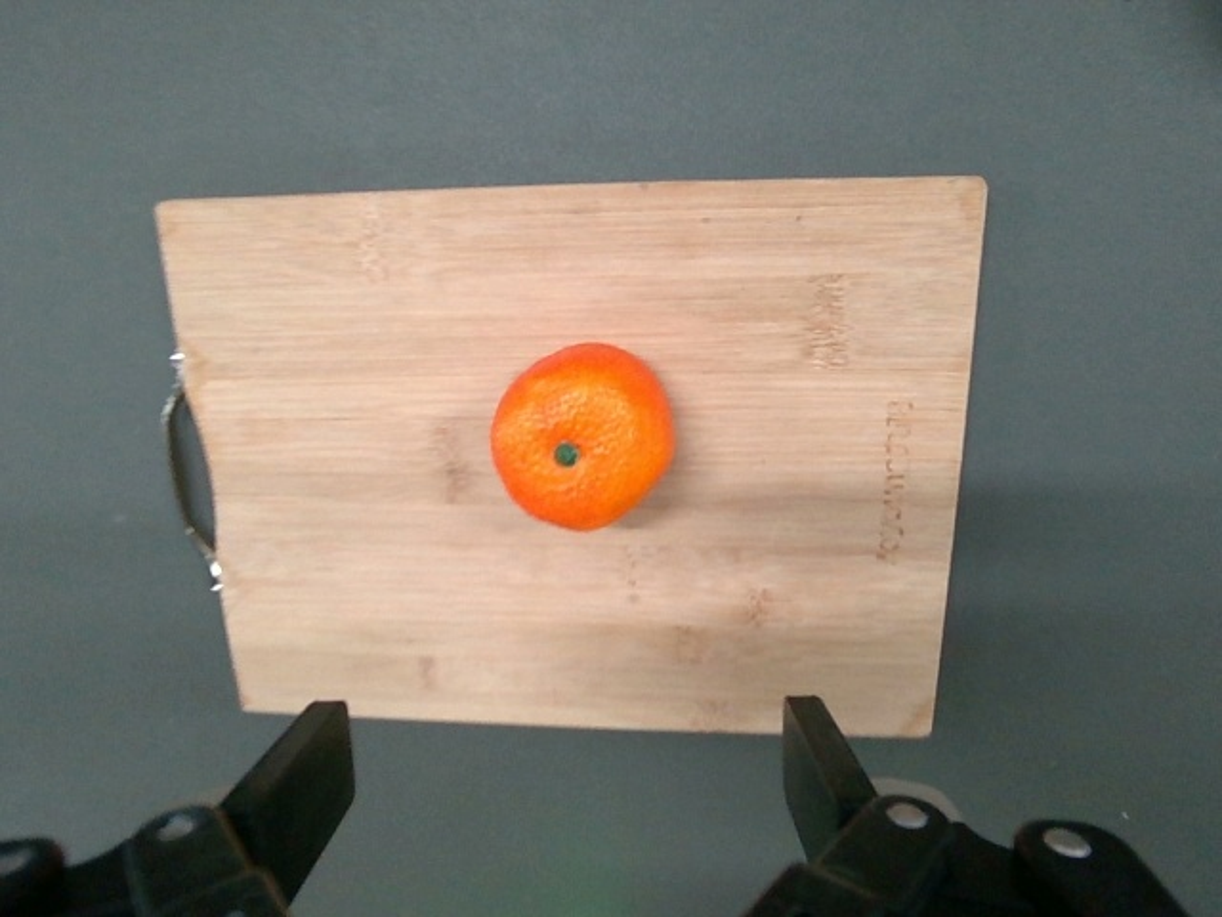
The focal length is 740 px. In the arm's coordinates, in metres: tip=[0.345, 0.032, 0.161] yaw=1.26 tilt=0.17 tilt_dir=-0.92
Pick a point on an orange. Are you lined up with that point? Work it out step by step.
Orange: at (583, 430)
Going straight down, the gripper lands at: (629, 526)
Error right in the picture ≈ -0.010 m
Error up in the picture ≈ 0.052 m
Picture right, in the arm's axes = (cos(yaw), sin(yaw)) = (cos(1.26), sin(1.26)) = (0.306, 0.952)
Picture up, in the arm's axes = (-sin(yaw), cos(yaw)) = (-0.952, 0.306)
Move = error right × picture right + error up × picture up = -0.010 × (0.306, 0.952) + 0.052 × (-0.952, 0.306) = (-0.053, 0.006) m
New position = tip + move = (0.345, 0.032) + (-0.053, 0.006) = (0.292, 0.038) m
Length of the move = √((-0.053)² + 0.006²) = 0.053 m
Lined up (within 0.02 m)? 0.053 ≥ 0.02, so no
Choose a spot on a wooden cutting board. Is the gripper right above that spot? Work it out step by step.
Wooden cutting board: at (358, 329)
Going straight down, the gripper lands at: (629, 526)
Error right in the picture ≈ -0.113 m
Error up in the picture ≈ 0.086 m
Picture right, in the arm's axes = (cos(yaw), sin(yaw)) = (cos(1.26), sin(1.26)) = (0.306, 0.952)
Picture up, in the arm's axes = (-sin(yaw), cos(yaw)) = (-0.952, 0.306)
Move = error right × picture right + error up × picture up = -0.113 × (0.306, 0.952) + 0.086 × (-0.952, 0.306) = (-0.116, -0.081) m
New position = tip + move = (0.345, 0.032) + (-0.116, -0.081) = (0.229, -0.049) m
Length of the move = √((-0.116)² + (-0.081)²) = 0.141 m
Lined up (within 0.02 m)? 0.141 ≥ 0.02, so no
